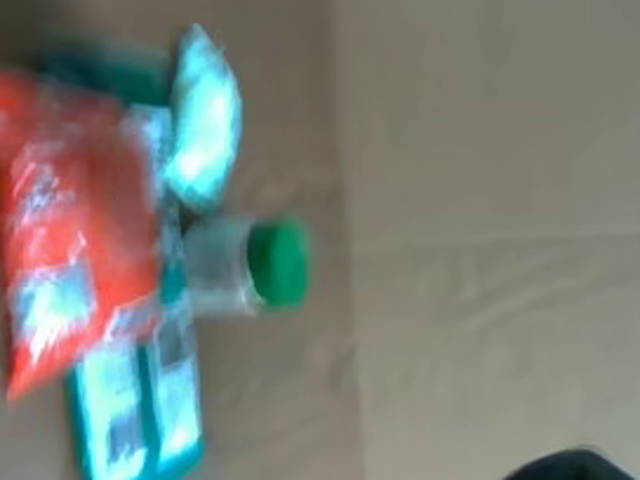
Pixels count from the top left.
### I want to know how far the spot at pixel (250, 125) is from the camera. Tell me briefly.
That's 72.4 centimeters.

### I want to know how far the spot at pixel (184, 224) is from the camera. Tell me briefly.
That's 57.2 centimeters.

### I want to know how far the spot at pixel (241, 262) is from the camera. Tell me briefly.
That's 54.6 centimeters.

